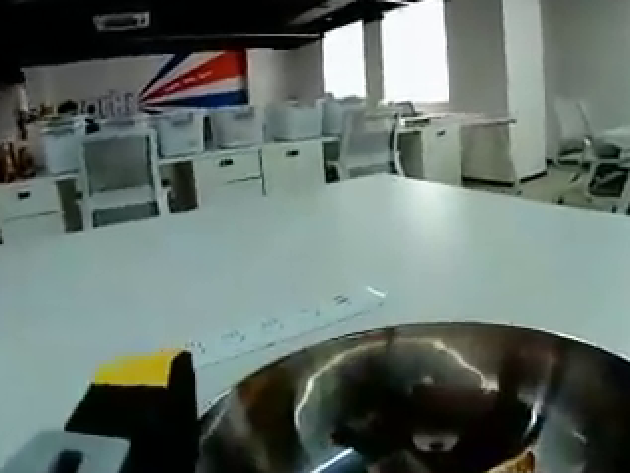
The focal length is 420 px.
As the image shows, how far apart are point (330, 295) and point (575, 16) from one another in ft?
15.941

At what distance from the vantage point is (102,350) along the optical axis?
1.255 feet

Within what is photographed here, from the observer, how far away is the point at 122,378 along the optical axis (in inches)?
3.77

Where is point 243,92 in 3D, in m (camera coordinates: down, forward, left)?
(-2.275, 6.557, 1.255)

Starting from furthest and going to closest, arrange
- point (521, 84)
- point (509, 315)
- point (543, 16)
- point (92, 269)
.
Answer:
point (543, 16)
point (521, 84)
point (92, 269)
point (509, 315)

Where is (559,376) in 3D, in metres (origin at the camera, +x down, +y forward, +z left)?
(0.074, 0.171, -0.111)

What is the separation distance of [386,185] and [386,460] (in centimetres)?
87.1

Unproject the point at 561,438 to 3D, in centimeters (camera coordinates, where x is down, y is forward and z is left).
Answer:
(10.0, 15.4, -10.3)

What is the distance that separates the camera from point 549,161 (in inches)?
158.03

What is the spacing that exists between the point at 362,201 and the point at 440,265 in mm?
388

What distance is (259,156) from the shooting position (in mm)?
2313

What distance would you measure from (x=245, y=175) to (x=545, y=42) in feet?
13.070

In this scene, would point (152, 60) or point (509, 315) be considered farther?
point (152, 60)

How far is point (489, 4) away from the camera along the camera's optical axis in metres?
3.405

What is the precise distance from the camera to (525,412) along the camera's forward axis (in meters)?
0.172

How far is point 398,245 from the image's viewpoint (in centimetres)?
60.1

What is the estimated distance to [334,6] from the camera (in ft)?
17.939

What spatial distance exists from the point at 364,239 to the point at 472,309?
27.0cm

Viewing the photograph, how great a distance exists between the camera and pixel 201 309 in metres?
0.467

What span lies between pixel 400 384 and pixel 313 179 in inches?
91.86

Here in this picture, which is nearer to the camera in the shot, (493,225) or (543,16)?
(493,225)

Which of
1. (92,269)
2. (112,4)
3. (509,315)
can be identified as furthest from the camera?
(112,4)

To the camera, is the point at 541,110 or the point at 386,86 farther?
the point at 386,86
